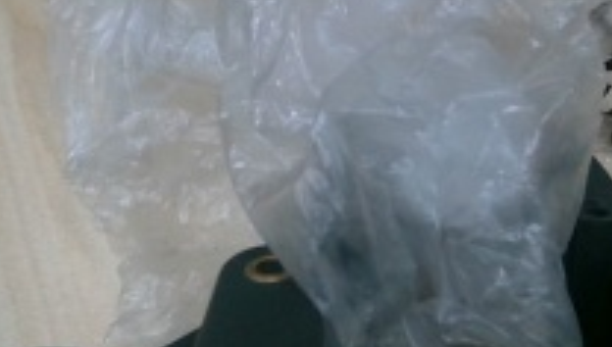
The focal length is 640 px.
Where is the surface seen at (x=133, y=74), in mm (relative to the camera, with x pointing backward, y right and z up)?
(-110, -28, 17)

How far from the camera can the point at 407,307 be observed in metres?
0.072

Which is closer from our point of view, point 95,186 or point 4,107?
point 95,186

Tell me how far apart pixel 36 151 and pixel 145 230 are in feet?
0.121

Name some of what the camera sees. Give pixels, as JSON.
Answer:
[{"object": "wrapper", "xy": [383, 66]}]

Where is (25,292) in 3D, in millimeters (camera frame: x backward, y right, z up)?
(-119, -48, -20)

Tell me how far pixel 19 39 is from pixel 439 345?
4.47 inches

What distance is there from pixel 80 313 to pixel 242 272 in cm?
4.4

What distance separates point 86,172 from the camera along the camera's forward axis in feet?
0.337

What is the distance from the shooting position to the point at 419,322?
72 mm

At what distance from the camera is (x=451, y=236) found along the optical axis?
0.072m

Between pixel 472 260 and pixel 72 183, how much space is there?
0.065 m

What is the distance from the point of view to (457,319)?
0.232 feet

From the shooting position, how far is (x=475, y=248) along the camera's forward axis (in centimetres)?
7.1

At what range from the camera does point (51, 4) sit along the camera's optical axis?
0.127 metres

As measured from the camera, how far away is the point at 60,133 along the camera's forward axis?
0.368ft
